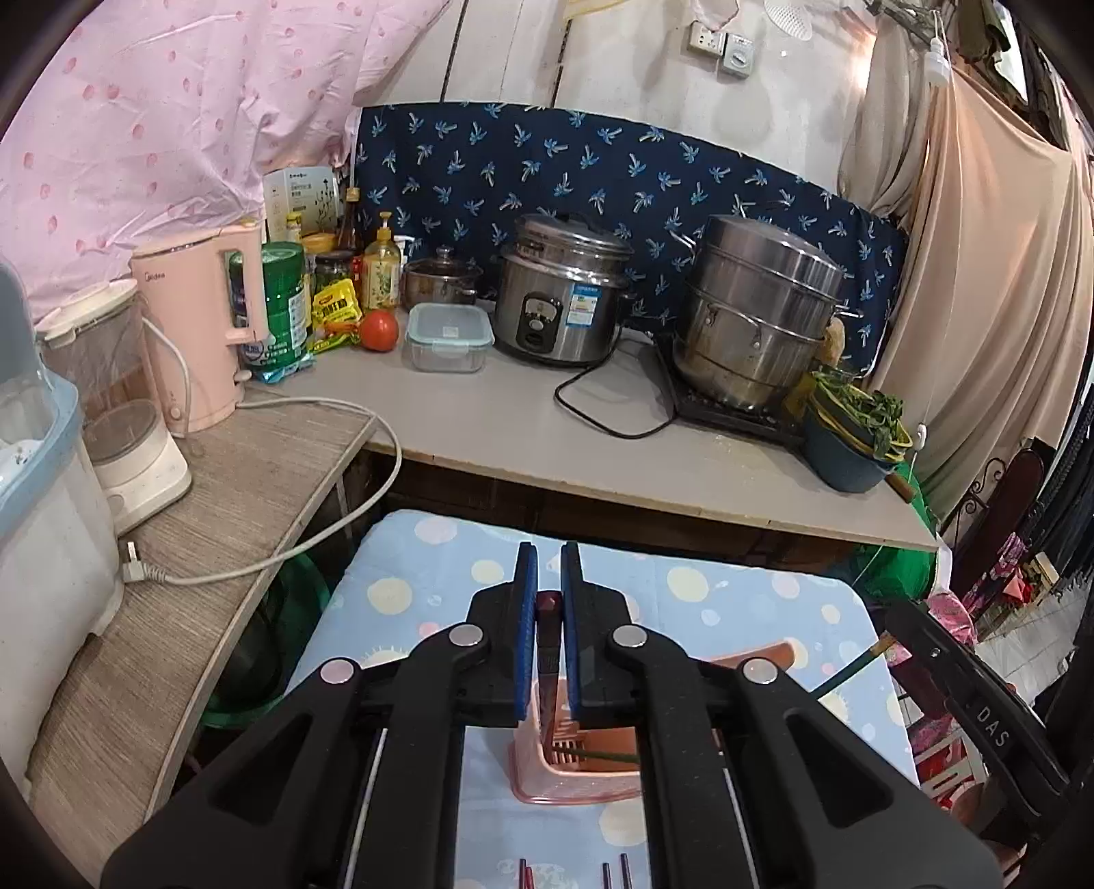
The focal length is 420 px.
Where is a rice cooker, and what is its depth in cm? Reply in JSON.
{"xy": [561, 288], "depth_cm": 68.8}
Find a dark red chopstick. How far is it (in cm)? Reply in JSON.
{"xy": [549, 657], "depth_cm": 11.4}
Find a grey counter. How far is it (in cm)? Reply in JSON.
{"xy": [520, 418], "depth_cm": 62.9}
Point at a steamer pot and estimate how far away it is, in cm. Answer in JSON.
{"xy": [759, 308], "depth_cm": 59.4}
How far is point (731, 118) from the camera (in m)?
0.76
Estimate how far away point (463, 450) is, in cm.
54.1
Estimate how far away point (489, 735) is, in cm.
28.8
